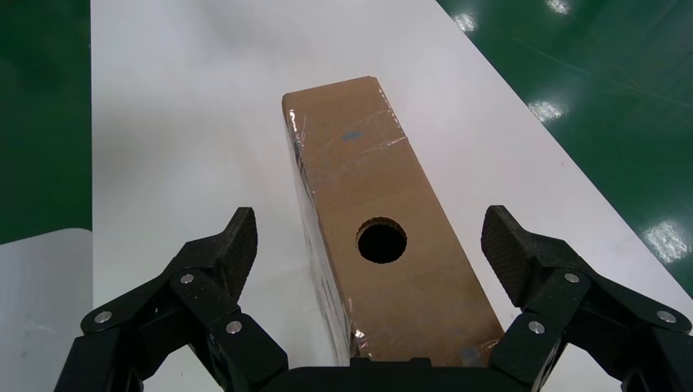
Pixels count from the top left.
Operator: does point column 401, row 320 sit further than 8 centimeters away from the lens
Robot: yep
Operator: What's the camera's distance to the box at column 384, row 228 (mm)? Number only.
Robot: 153
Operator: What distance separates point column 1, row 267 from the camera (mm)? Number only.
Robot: 705
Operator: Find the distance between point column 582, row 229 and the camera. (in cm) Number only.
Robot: 37.4
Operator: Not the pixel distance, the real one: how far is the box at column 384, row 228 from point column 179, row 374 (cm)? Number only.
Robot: 27.7
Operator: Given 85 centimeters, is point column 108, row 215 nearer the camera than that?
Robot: yep
